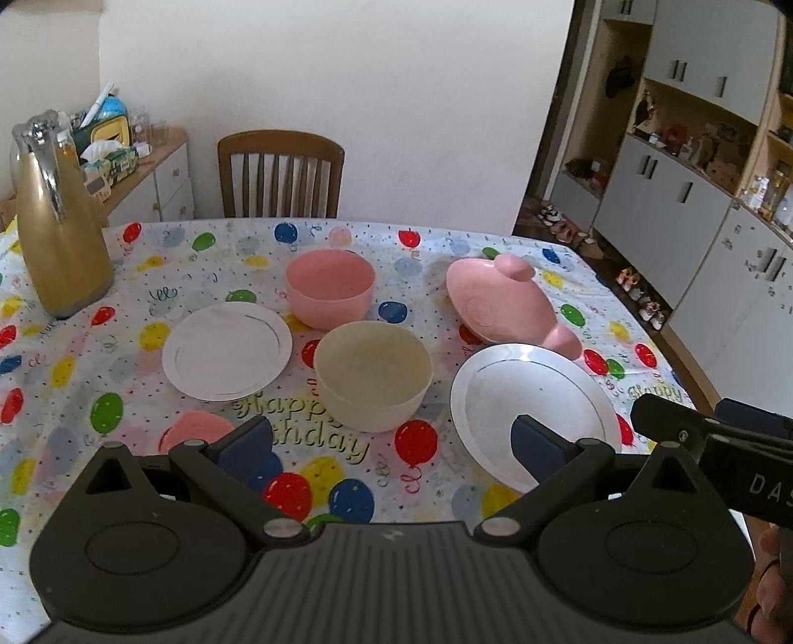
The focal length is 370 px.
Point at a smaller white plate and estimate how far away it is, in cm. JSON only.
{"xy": [227, 350], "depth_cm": 39.6}
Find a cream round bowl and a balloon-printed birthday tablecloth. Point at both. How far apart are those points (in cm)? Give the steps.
Cream round bowl: at (372, 378), depth ≈ 38.5 cm
Balloon-printed birthday tablecloth: at (123, 366), depth ≈ 35.3 cm
Gap in the image plane ≈ 29.7 cm
Depth gap = 38.5 - 35.3 = 3.2 cm
Straight-line distance = √(gap in the image plane² + depth gap²) = √(29.7² + 3.2²) = 29.9 cm
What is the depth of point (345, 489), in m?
0.31
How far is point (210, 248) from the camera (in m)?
0.54
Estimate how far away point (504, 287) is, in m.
0.56
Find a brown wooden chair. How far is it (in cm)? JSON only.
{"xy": [281, 173], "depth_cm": 117.1}
